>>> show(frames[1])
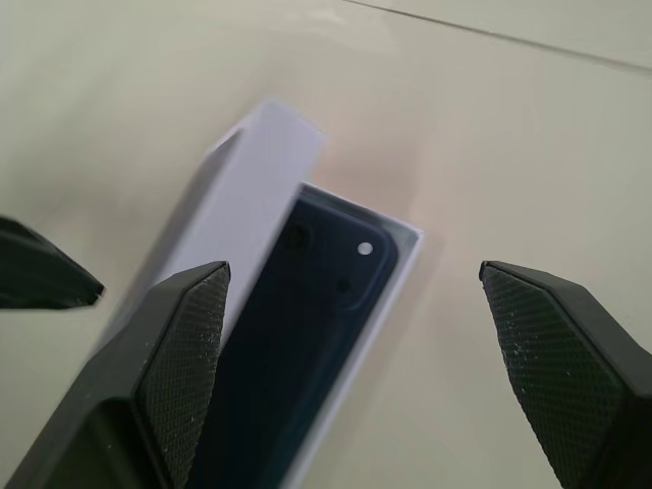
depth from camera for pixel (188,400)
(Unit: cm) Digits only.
7.1
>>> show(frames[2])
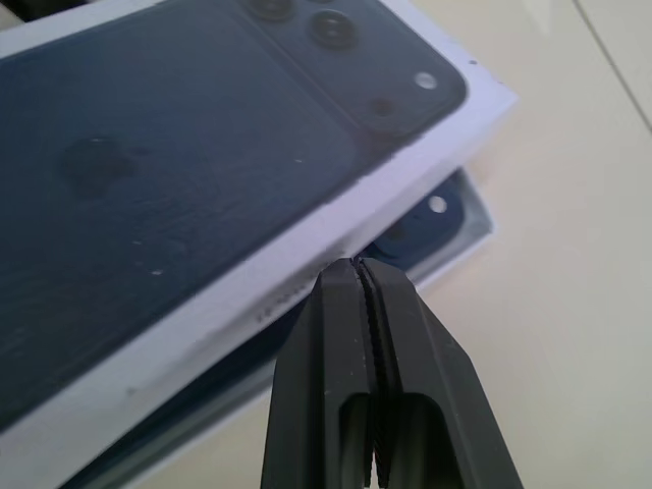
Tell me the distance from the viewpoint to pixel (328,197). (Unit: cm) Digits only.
9.6
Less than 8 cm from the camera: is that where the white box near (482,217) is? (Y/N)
N
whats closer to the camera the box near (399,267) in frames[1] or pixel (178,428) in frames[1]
pixel (178,428) in frames[1]
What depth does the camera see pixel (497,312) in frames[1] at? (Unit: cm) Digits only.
9.5
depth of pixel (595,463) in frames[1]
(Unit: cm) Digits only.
6.2
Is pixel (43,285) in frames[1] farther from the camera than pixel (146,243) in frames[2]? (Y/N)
Y
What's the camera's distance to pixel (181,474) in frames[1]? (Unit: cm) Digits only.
6.8
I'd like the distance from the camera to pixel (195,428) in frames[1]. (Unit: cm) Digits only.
7.7
